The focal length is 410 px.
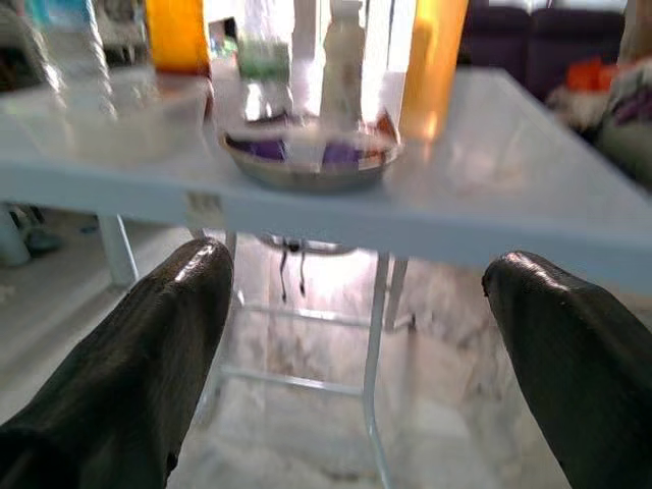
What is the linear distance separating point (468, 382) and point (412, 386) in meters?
0.154

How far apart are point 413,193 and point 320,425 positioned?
788 millimetres

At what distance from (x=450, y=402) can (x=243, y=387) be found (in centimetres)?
52.2

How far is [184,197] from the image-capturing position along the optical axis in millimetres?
349

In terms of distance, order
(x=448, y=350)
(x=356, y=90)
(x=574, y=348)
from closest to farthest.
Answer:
(x=574, y=348) < (x=356, y=90) < (x=448, y=350)

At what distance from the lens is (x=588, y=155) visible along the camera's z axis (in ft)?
1.491

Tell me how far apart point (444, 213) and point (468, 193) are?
46mm

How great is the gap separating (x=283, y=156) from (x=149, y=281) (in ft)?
0.922

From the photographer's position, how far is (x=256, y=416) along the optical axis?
38.60 inches

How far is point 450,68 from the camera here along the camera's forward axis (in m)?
0.440

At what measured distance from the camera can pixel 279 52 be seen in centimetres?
44.8

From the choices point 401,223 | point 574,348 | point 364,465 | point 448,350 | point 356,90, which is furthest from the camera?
point 448,350

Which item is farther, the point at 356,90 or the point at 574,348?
the point at 356,90

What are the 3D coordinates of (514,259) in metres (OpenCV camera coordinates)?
(0.043, 0.004, 0.093)

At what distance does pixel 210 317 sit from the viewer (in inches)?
3.36

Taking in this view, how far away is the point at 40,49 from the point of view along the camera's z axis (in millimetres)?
457

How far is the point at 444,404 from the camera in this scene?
1032 mm

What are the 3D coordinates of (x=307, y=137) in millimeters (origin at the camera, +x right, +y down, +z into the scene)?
(-16, -88, 354)

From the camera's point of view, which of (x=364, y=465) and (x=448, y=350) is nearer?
(x=364, y=465)

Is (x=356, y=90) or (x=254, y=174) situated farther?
(x=356, y=90)

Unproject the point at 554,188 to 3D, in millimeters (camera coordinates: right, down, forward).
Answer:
(205, -46, 369)

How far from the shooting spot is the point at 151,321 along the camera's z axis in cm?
6.5

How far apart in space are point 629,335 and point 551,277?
0.019 m
